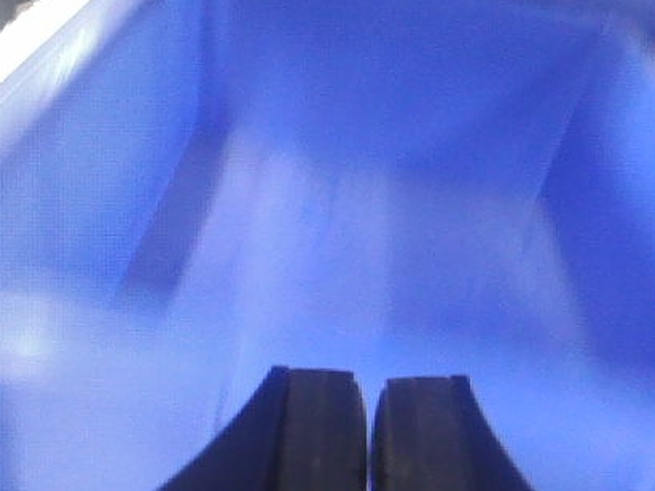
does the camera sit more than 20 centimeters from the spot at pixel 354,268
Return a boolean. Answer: true
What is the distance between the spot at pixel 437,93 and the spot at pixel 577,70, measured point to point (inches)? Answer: 4.5
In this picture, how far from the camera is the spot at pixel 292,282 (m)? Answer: 0.530
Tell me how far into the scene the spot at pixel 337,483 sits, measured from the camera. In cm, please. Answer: 9.0
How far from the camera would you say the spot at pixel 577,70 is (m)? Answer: 0.638
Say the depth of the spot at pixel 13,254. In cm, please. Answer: 31.7
